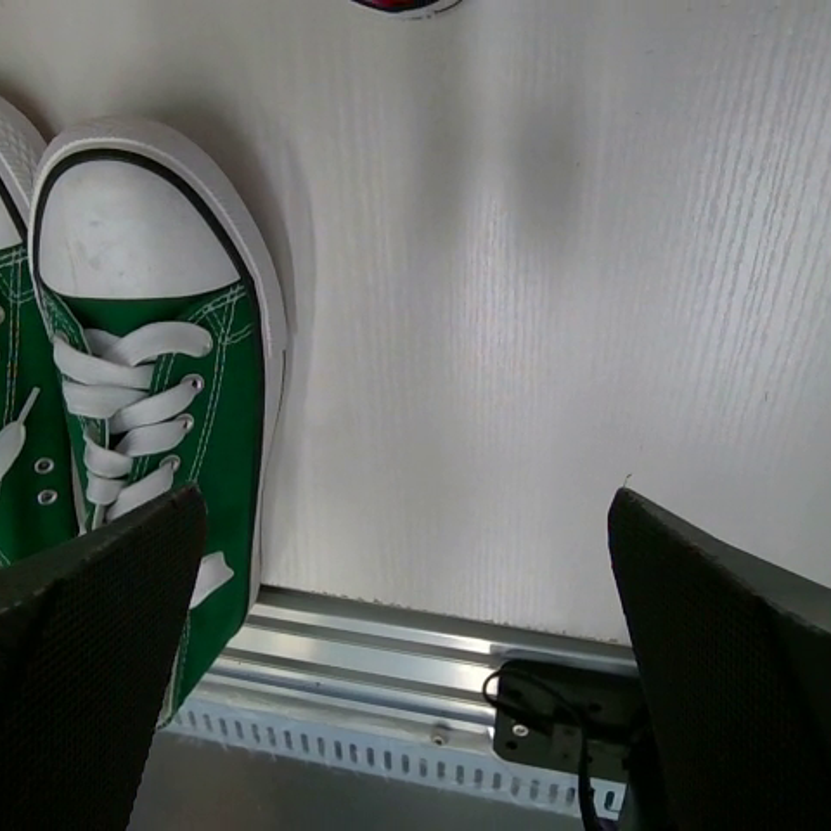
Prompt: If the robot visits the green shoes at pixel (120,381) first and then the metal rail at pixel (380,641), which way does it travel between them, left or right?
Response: right

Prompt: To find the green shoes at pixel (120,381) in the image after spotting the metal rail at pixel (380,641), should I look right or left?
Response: left

